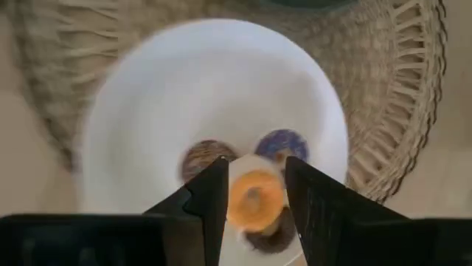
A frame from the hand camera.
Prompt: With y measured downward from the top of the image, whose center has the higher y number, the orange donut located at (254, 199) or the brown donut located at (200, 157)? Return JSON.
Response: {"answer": "the orange donut"}

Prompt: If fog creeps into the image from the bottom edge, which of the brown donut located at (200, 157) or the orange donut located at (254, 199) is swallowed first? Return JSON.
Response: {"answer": "the orange donut"}

